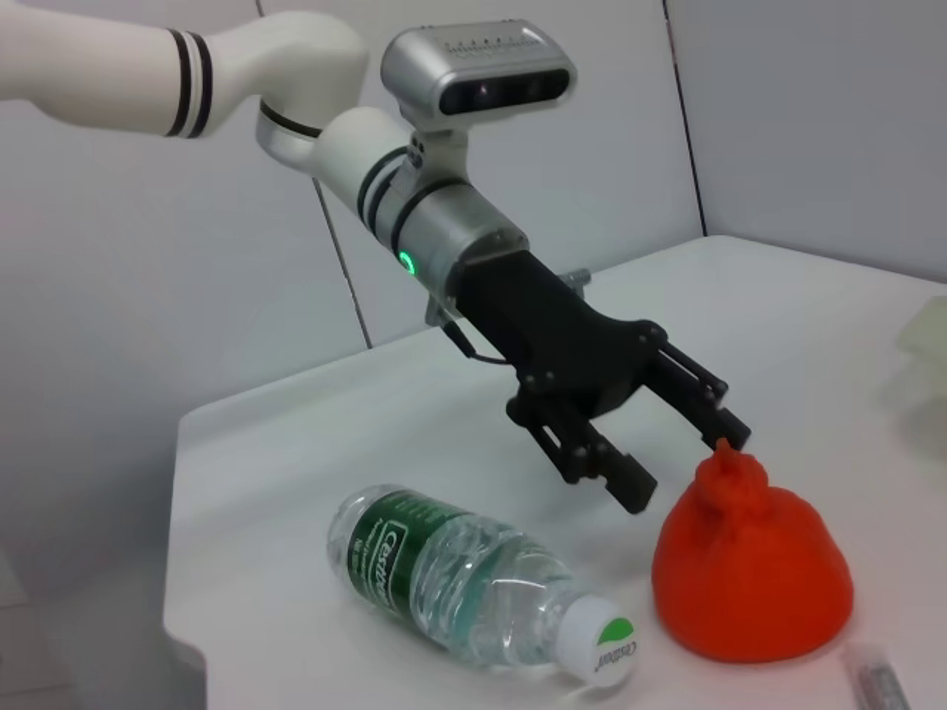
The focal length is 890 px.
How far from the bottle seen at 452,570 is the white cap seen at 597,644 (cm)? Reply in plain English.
roughly 7.6 centimetres
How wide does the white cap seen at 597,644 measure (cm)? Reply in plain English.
That'd be about 3.3 centimetres.
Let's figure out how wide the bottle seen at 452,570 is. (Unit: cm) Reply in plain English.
About 5.9 centimetres.
